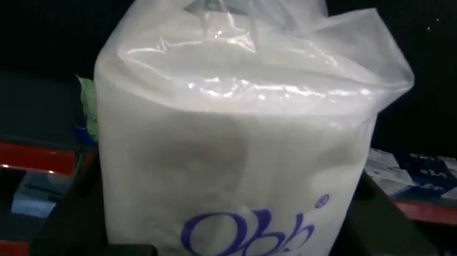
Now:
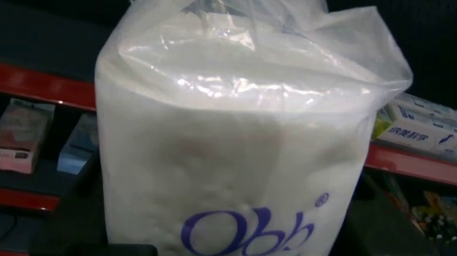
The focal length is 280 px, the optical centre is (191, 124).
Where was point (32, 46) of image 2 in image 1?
out of view
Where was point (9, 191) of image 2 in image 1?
out of view
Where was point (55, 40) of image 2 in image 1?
[3, 103]
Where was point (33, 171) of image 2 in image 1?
out of view
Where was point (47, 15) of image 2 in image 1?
out of view
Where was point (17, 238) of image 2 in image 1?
out of view
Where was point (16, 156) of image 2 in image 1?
out of view
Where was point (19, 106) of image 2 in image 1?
out of view
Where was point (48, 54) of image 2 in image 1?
out of view
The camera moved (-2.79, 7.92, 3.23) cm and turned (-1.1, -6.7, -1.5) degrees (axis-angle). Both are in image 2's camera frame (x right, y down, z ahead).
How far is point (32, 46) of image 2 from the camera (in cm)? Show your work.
In image 1: out of view, so can't triangulate
Estimated depth ≈ 39.5 cm
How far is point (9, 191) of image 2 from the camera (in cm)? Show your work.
In image 1: out of view, so can't triangulate
Estimated depth ≈ 66.8 cm
